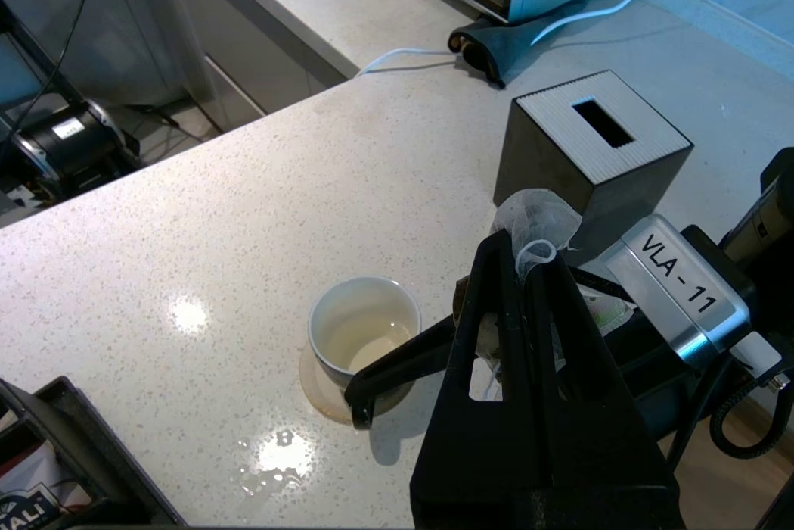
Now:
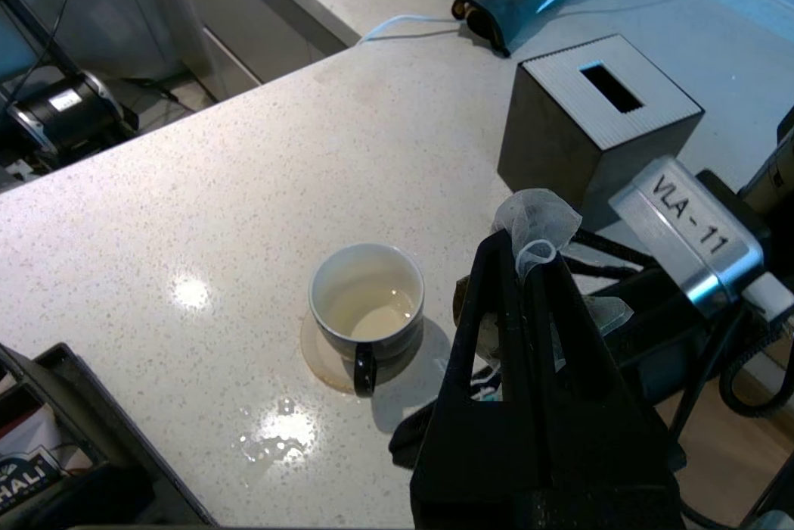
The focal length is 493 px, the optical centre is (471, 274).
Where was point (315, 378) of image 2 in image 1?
[314, 409]
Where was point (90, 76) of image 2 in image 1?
[93, 104]
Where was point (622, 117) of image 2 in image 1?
[614, 152]
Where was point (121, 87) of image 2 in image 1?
[123, 114]
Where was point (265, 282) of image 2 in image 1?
[265, 312]
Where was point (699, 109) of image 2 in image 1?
[689, 143]
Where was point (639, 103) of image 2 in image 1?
[630, 137]
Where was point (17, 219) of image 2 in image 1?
[21, 251]
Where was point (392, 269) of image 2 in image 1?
[390, 302]
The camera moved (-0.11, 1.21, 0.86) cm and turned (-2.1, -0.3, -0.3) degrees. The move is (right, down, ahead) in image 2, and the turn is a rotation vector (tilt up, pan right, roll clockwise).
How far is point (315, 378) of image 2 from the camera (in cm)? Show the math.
In image 1: (314, 409)
Lens distortion: small
With the camera's turn undone = (314, 409) rotated by (2.1, 0.3, 0.3) degrees = (318, 389)
Disparity in y = 389 − 378 = 11 px
Pixels from centre = 389 − 274 = 115 px
Depth = (focal length × move down − pixels from centre × move ahead) ÷ disparity = (493 × 1.21 − 115 × 0.86) ÷ 11 = (596.53 − 98.9) ÷ 11 = 497.63 ÷ 11 = 45.2 cm
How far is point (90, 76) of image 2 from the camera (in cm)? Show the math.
In image 1: (93, 104)
Lens distortion: small
With the camera's turn undone = (93, 104) rotated by (2.1, 0.3, 0.3) degrees = (93, 82)
Disparity in y = 82 − 76 = 6 px, too small to triangulate
Estimated depth ≈ 107.0 cm
